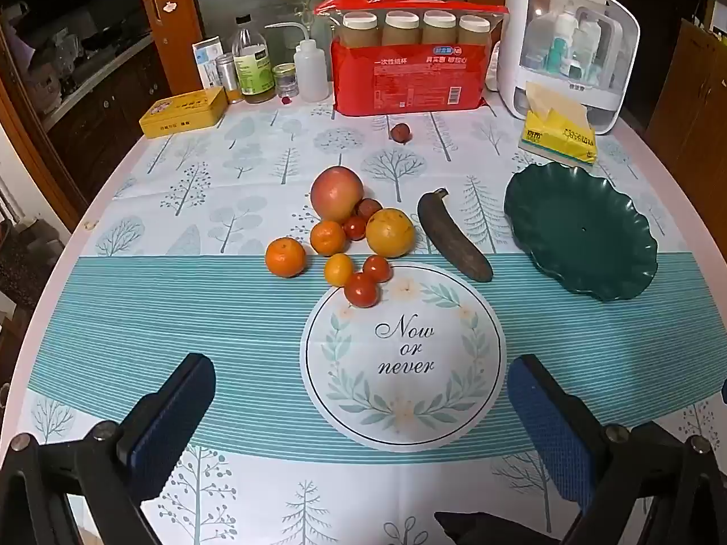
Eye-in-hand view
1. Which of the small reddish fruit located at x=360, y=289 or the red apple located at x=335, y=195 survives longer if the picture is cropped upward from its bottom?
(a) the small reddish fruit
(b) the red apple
b
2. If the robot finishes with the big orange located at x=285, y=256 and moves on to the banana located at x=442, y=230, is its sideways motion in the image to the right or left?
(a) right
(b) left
a
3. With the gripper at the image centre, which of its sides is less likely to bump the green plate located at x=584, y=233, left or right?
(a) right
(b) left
b
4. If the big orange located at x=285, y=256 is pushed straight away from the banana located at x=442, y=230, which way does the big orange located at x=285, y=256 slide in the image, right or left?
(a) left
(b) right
a
